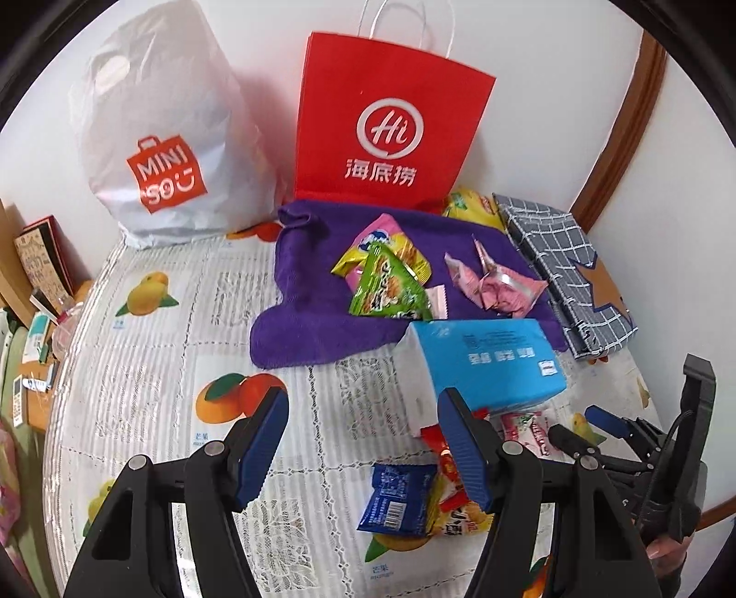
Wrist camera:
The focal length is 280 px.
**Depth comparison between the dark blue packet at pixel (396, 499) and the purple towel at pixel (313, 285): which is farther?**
I think the purple towel.

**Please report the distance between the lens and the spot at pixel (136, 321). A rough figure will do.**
It's roughly 0.23m from the lens.

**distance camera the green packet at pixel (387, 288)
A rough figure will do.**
The green packet at pixel (387, 288) sits about 0.24m away.

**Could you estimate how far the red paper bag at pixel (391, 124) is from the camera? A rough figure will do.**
About 0.29m.

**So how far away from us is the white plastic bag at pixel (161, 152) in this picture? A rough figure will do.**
0.21m.

